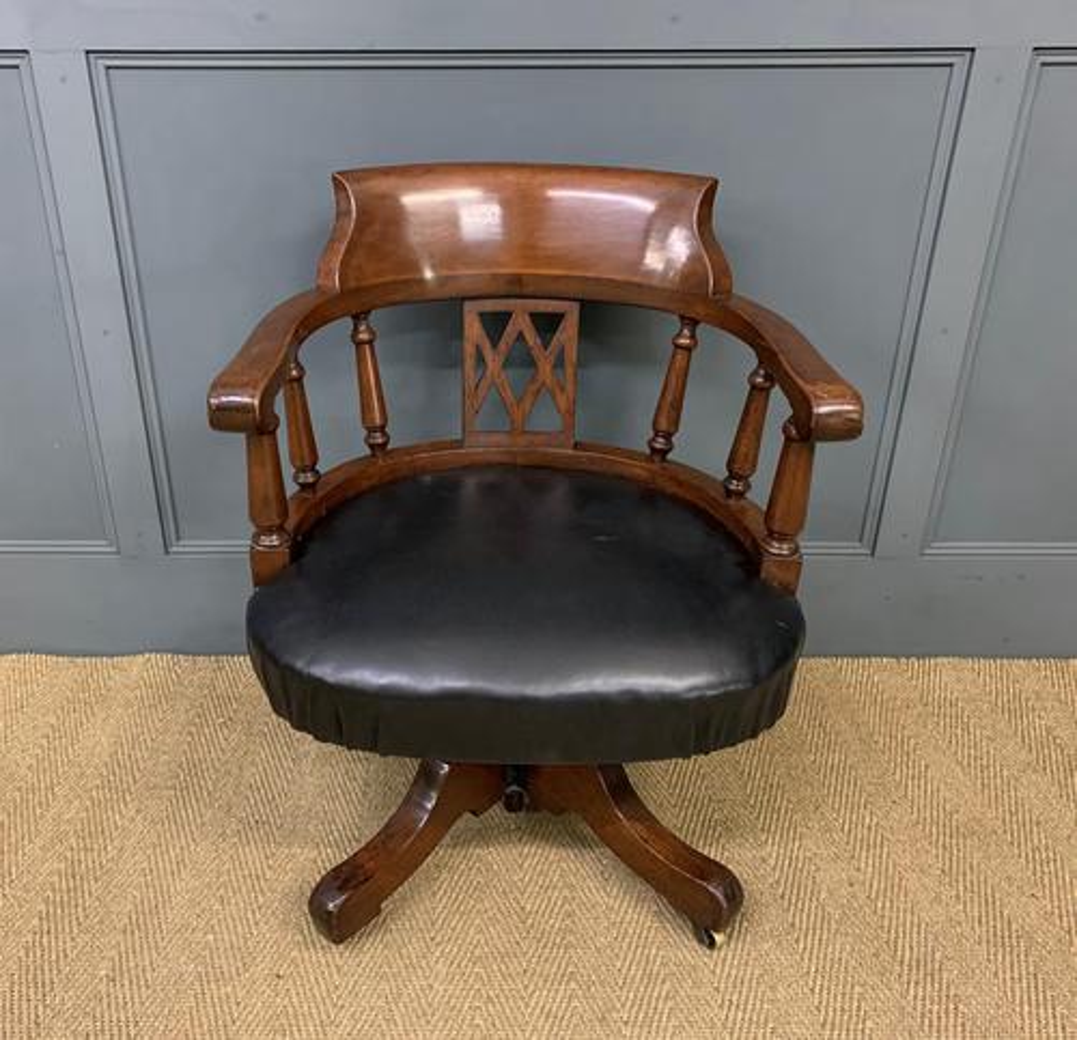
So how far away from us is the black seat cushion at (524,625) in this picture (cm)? Its depth is about 140.1 centimeters.
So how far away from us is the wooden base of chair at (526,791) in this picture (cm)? Its depth is about 164.2 centimeters.
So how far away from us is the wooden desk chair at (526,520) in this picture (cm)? Its depth is about 155.6 centimeters.
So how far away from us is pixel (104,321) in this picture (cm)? Its depth is about 183.5 centimeters.
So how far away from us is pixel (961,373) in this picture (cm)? Its depth is about 188.7 centimeters.
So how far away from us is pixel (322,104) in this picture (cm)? Its depth is about 172.3 centimeters.
